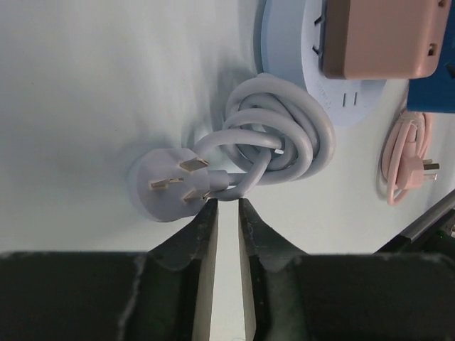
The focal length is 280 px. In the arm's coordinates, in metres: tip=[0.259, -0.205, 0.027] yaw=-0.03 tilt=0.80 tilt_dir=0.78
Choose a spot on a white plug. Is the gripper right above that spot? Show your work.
White plug: at (171, 181)
Where the gripper would land: (226, 203)
Offset right in the picture ≈ -0.029 m
Offset up in the picture ≈ 0.018 m
Picture right, in the arm's axes = (cos(yaw), sin(yaw)) = (cos(-0.03), sin(-0.03)) = (1.000, -0.030)
Picture up, in the arm's axes = (-sin(yaw), cos(yaw)) = (0.030, 1.000)
Move = offset right * picture right + offset up * picture up = -0.029 * (1.000, -0.030) + 0.018 * (0.030, 1.000) = (-0.028, 0.019) m
Goal = tip + move = (0.259, -0.205) + (-0.028, 0.019) = (0.231, -0.186) m
Length of the move = sqrt((-0.028)^2 + 0.019^2) = 0.034 m
Lined up (within 0.02 m)? 0.034 >= 0.02, so no
